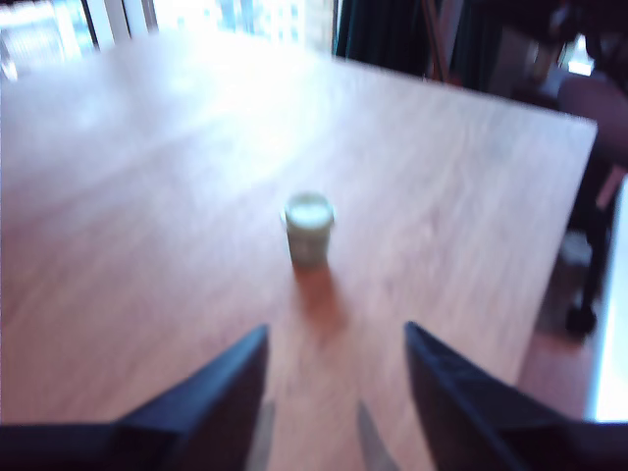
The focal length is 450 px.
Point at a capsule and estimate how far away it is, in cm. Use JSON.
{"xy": [309, 229], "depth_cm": 28.4}
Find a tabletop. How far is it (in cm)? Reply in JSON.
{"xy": [148, 196], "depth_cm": 38.2}
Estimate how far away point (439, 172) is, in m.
0.42
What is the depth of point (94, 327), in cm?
26.8
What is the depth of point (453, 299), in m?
0.29
